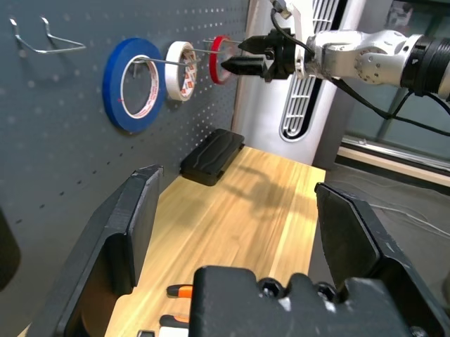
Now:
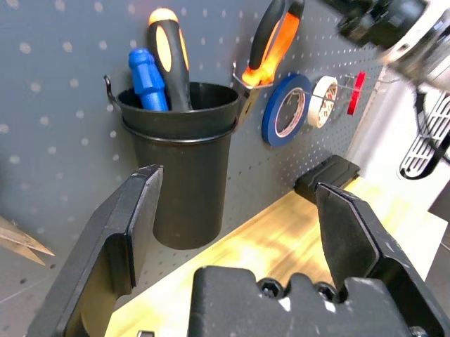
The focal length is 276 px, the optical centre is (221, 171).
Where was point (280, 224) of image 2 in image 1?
[169, 216]
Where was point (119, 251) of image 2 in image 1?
on the gripper
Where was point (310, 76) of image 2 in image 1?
[156, 42]
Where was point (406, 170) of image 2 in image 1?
[288, 130]
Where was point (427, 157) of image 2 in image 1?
[302, 115]
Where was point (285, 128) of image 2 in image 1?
[142, 108]
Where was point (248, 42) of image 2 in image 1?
out of view
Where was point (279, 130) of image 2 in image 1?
[134, 111]
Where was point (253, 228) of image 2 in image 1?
hidden
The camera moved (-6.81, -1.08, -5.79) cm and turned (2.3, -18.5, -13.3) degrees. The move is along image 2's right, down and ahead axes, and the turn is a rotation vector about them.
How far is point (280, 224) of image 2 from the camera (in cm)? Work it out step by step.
Match in image 1: (169, 216)
Lens distortion: small
Without the rotation = (169, 216) rotated by (-2.3, 18.5, 13.3) degrees = (248, 224)
Disparity in x = 248 - 280 = -32 px
Pixels from centre = 248 - 221 = 27 px
Depth = (focal length · move right - pixels from centre · move ahead) / disparity = (276 · (-6.81) - 27 · (-5.79)) / (-32) = (-1879.56 - (-156.33)) / (-32) = -1723.23 / (-32) = 53.9 cm
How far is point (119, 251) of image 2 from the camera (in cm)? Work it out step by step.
Match in image 1: it moves with the camera, so can't triangulate
Depth ≈ 7.8 cm
